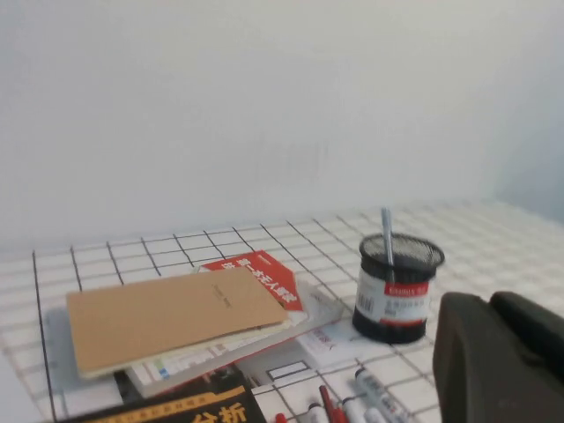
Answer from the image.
How far does point x=431, y=107 lie from the point of view of this shot (mm)? Just the number. 890
Along the viewing direction, how far away is point x=241, y=63 (mm)? Just the number. 715
what is distance of point x=349, y=91 to the camera
Measure in mm. Just the number. 806
Is the gap between the camera and point x=67, y=103 smaller than 360 millimeters? Reply YES or NO. NO.
